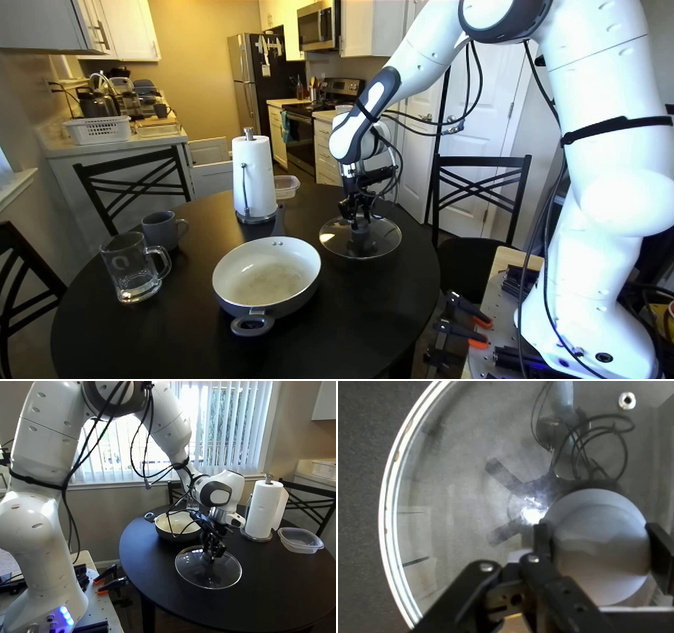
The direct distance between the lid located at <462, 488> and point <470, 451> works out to 0.028 meters.
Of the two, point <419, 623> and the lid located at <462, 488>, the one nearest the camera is point <419, 623>.
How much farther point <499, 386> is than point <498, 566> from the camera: 0.098 meters.
